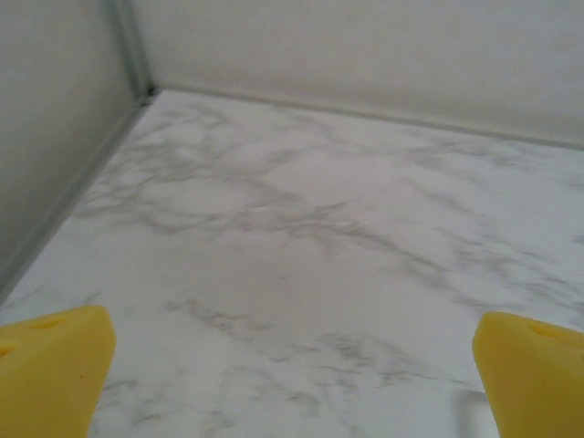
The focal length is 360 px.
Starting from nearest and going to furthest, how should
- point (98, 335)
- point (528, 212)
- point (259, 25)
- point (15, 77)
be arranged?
point (98, 335)
point (15, 77)
point (528, 212)
point (259, 25)

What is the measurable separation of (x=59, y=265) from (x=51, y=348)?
32.3 cm

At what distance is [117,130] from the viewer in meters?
0.497

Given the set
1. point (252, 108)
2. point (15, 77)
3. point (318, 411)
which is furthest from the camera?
point (252, 108)

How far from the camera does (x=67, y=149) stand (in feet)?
1.447

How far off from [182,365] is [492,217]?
360 millimetres

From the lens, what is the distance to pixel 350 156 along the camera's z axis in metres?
0.461

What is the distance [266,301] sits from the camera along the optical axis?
328 mm

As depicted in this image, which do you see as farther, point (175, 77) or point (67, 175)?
point (175, 77)

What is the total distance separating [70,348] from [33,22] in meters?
0.438

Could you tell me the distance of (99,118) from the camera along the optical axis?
49.2 centimetres

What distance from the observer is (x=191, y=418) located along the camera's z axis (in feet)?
0.870

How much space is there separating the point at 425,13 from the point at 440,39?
40 mm

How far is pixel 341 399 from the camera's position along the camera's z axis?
0.912 ft

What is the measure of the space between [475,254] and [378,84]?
0.914ft

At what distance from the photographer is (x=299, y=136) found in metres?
0.482

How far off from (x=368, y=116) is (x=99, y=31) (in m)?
0.391

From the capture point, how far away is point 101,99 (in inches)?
19.56

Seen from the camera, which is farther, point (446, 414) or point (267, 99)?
point (267, 99)

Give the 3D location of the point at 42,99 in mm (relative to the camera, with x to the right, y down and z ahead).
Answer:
(-283, -136, 401)

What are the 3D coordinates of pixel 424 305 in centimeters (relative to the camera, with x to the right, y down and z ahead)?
(12.6, 8.1, 33.3)

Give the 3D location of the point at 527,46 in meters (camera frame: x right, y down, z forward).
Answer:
(0.295, -0.212, 0.436)
